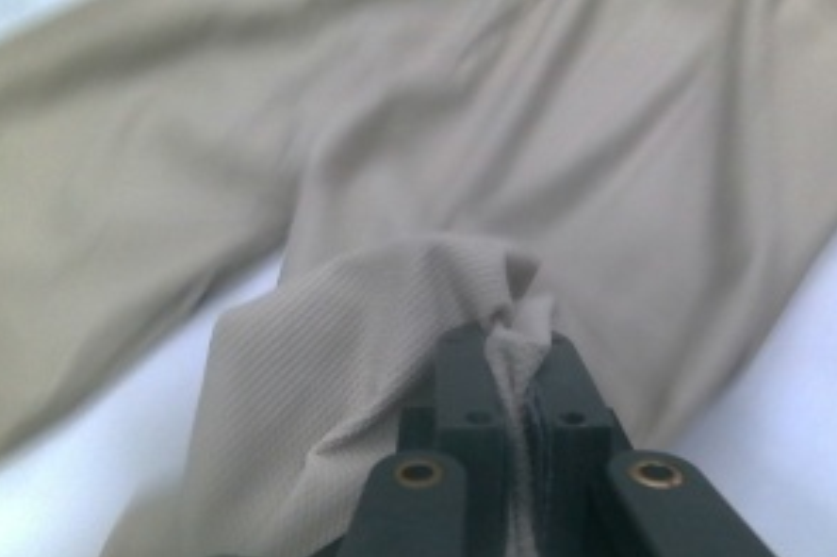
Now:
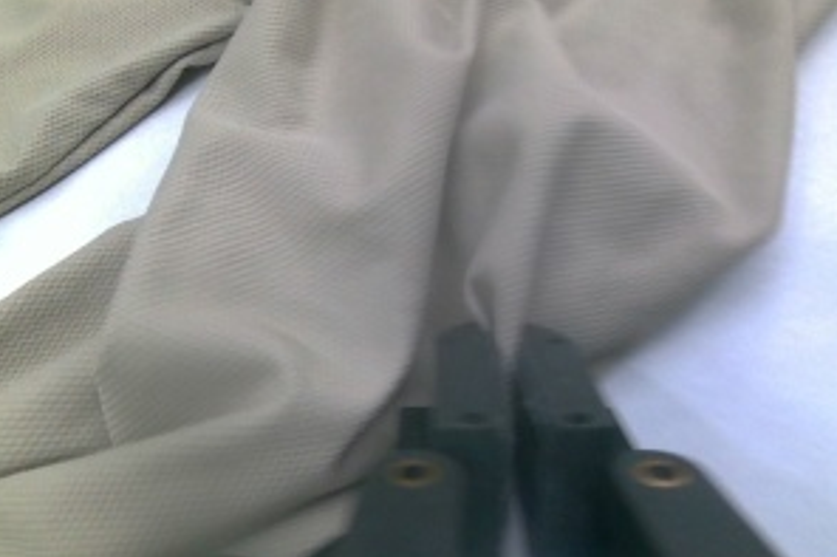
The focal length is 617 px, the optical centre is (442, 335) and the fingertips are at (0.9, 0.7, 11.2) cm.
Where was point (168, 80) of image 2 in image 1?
[200, 290]
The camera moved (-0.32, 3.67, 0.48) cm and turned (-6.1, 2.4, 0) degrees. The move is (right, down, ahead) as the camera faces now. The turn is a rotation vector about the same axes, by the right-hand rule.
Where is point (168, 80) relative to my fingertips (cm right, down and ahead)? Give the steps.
Match in image 1: (200, 290)
Lens distortion: small
With the camera's turn undone = (200, 290) rotated by (6.1, -2.4, 0) degrees = (166, 222)
Disparity in y = 222 - 80 = 142 px
Pixels from centre = 222 - 335 = -113 px
Depth = (focal length * move down - pixels from centre * move ahead) / disparity = (617 * 3.67 - (-113) * 0.48) / 142 = (2264.39 - (-54.24)) / 142 = 2318.63 / 142 = 16.3 cm
Right of the camera = (x - centre x) * depth / focal length = (168 - 442) * 16.3 / 617 = -7.2 cm
Down from the camera = (y - centre y) * depth / focal length = (80 - 335) * 16.3 / 617 = -6.7 cm
From the fingertips = (right, down, depth) - fingertips = (-7.2, -6.7, 16.3) - (0.9, 0.7, 11.2) = (-8.1, -7.4, 5.1) cm
Would the fingertips close on that exact spot? no
